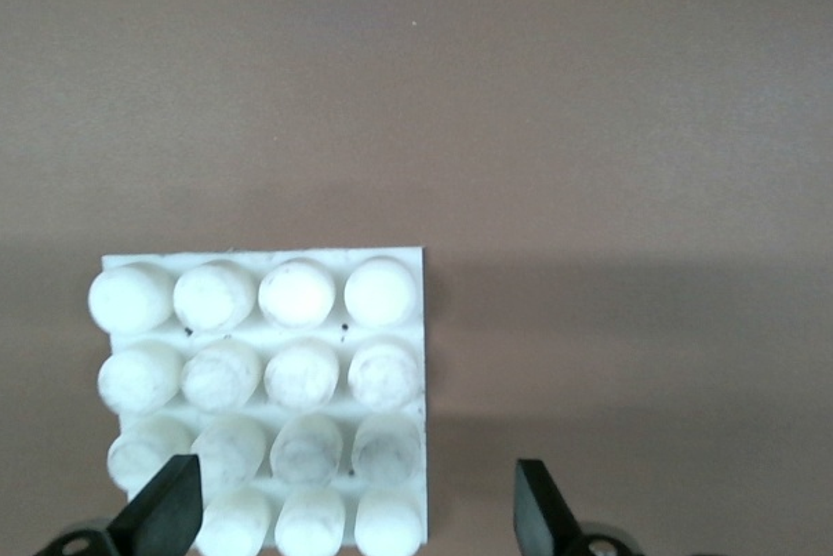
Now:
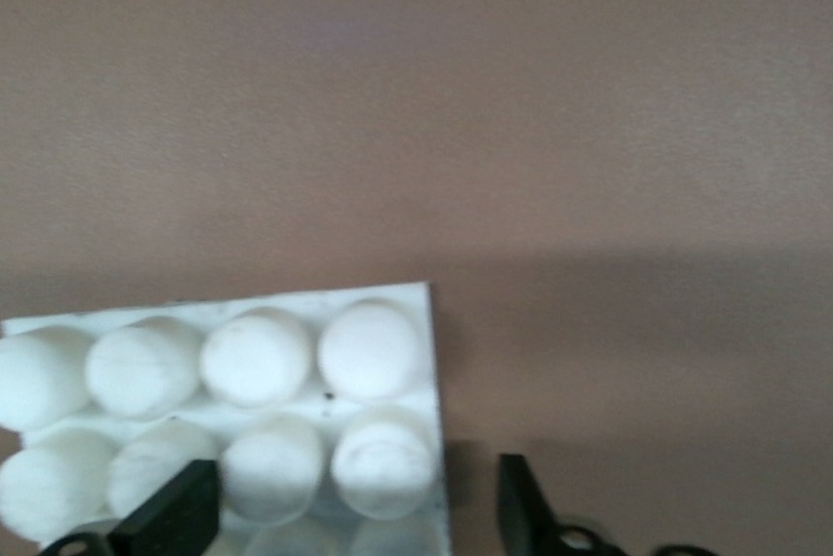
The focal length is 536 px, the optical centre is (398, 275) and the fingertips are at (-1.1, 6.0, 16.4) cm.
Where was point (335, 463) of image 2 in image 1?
[351, 370]
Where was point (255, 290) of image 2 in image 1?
[295, 244]
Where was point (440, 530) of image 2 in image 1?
[421, 427]
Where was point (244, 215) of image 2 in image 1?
[287, 185]
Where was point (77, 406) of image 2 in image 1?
[162, 322]
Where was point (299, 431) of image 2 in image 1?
[324, 349]
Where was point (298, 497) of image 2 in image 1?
[322, 393]
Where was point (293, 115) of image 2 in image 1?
[327, 110]
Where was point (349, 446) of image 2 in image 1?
[361, 359]
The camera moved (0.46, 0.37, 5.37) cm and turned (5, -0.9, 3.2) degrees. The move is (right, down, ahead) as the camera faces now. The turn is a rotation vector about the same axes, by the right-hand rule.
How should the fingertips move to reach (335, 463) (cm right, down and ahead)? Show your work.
Match in image 1: (351, 370)
Lens distortion: small
Corrected for the turn = (351, 370) rotated by (-5, 0.9, -3.2) degrees = (365, 421)
Parallax in y = 421 − 463 = -42 px
Pixels from centre = 421 − 275 = 146 px
Depth = (focal length × move down − pixels from centre × move ahead) / parallax = (536 × 0.37 − 146 × 5.37) / (-42) = (198.32 − 784.02) / (-42) = -585.7 / (-42) = 13.9 cm
Right of the camera = (x − centre x) × depth / focal length = (335 − 398) × 13.9 / 536 = -1.6 cm
Down from the camera = (y − centre y) × depth / focal length = (463 − 275) × 13.9 / 536 = 4.9 cm
Offset = (right, down, depth) − fingertips = (-1.6, 4.9, 13.9) − (-1.1, 6.0, 16.4) = (-0.5, -1.1, -2.5) cm
Between the fingers? maybe
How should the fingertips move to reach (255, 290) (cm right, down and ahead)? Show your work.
Match in image 1: (295, 244)
Lens distortion: small
Corrected for the turn = (295, 244) rotated by (-5, 0.9, -3.2) degrees = (304, 296)
Parallax in x = 304 − 255 = 49 px
Pixels from centre = 304 − 398 = -94 px
Depth = (focal length × move right − pixels from centre × move ahead) / parallax = (536 × 0.46 − (-94) × 5.37) / 49 = (246.56 − (-504.78)) / 49 = 751.34 / 49 = 15.3 cm
Right of the camera = (x − centre x) × depth / focal length = (255 − 398) × 15.3 / 536 = -4.1 cm
Down from the camera = (y − centre y) × depth / focal length = (290 − 275) × 15.3 / 536 = 0.4 cm
Offset = (right, down, depth) − fingertips = (-4.1, 0.4, 15.3) − (-1.1, 6.0, 16.4) = (-3.0, -5.6, -1.1) cm
Between the fingers? no
